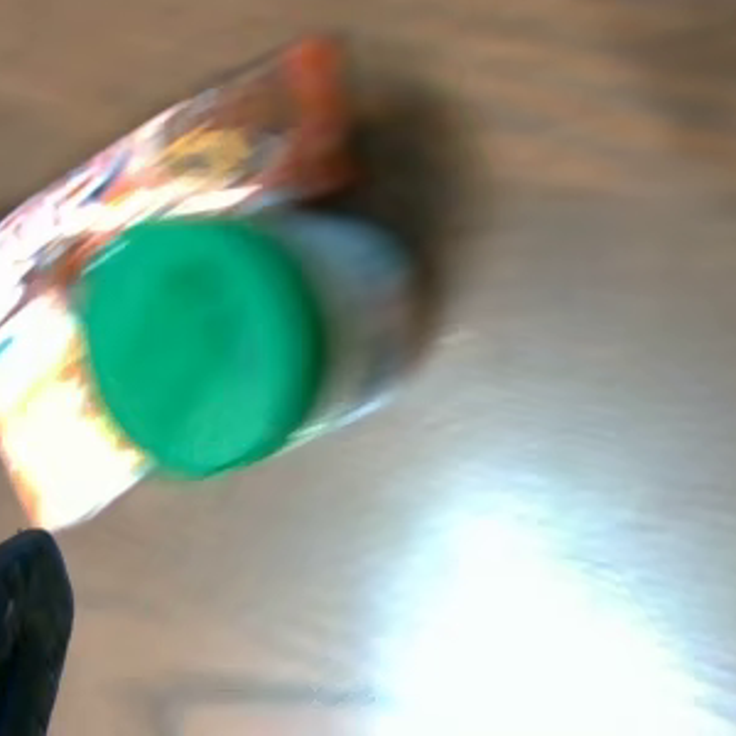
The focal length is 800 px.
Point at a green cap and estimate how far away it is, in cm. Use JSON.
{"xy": [204, 334], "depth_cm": 19.1}
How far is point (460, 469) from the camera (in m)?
0.260
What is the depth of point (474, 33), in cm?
25.2
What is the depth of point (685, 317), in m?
0.234
